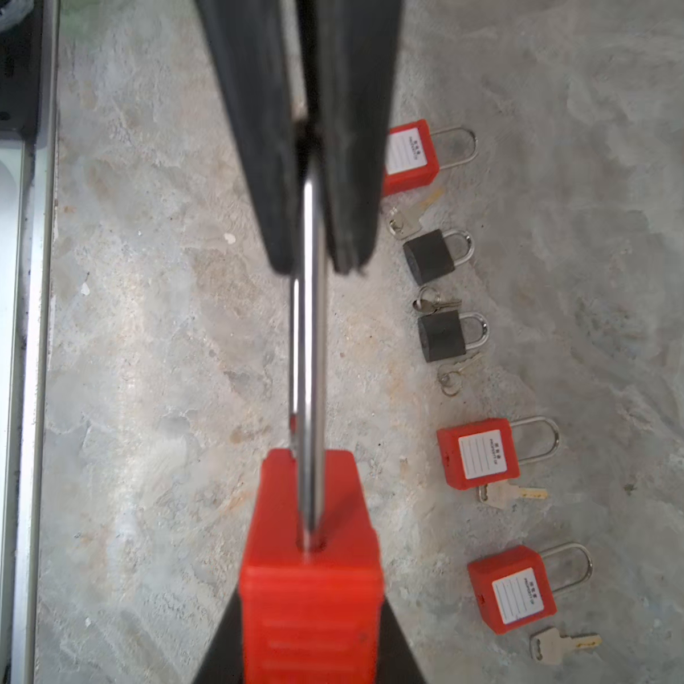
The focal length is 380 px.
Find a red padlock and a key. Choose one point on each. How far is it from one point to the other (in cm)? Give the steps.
Red padlock: pixel (478, 445), depth ≈ 26.8 cm
Key: pixel (501, 492), depth ≈ 28.6 cm
Gap in the image plane ≈ 4.4 cm
Depth gap = 28.6 − 26.8 = 1.8 cm
Straight-line distance = √(gap in the image plane² + depth gap²) = √(4.4² + 1.8²) = 4.8 cm
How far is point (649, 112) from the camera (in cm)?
31.6
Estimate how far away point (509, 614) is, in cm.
26.1
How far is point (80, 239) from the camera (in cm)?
28.4
